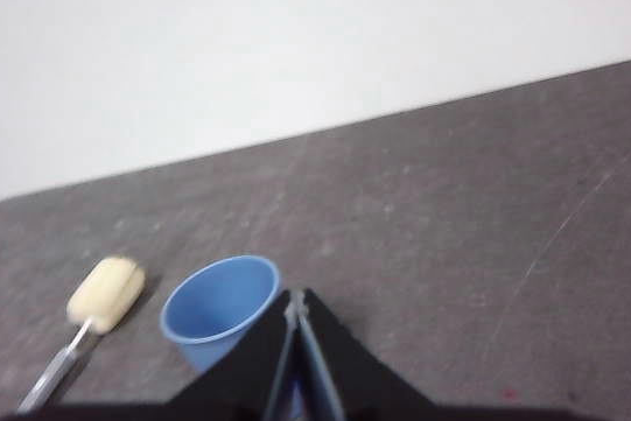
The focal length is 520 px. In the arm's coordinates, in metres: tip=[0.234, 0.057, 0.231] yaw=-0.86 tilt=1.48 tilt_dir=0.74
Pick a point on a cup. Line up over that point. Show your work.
Cup: pixel (219, 303)
Spot straight below the gripper: below the picture
Error right in the picture: about -0.096 m
Error up in the picture: about 0.204 m
Picture right, in the arm's axes = (cos(yaw), sin(yaw)) = (cos(-0.86), sin(-0.86)) = (0.652, -0.758)
Picture up, in the arm's axes = (-sin(yaw), cos(yaw)) = (0.758, 0.652)
Move = error right * picture right + error up * picture up = -0.096 * (0.652, -0.758) + 0.204 * (0.758, 0.652) = (0.092, 0.206) m
New position = tip + move = (0.234, 0.057) + (0.092, 0.206) = (0.326, 0.263) m
Length of the move = sqrt(0.092^2 + 0.206^2) = 0.226 m
Lined up before moving (within 0.02 m)? 0.226 >= 0.02, so no
